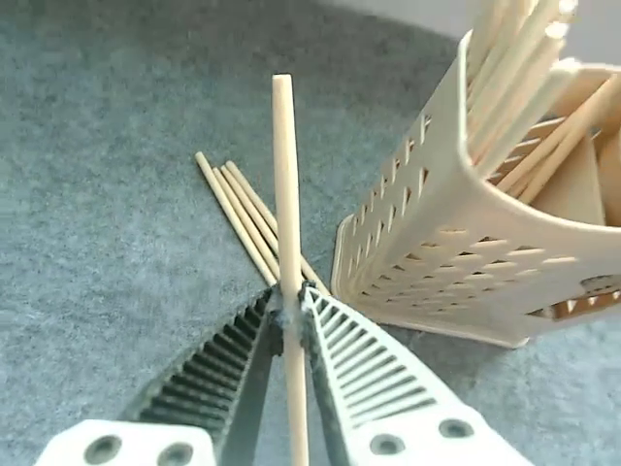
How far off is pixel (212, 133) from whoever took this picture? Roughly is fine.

The depth is 12 inches.

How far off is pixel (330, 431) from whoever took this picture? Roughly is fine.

The depth is 3 inches.

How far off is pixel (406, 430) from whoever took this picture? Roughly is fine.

The depth is 3 inches.

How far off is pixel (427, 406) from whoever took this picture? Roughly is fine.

The depth is 3 inches.

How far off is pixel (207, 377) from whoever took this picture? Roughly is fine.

The depth is 4 inches.

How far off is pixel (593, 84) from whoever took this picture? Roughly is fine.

The depth is 7 inches.

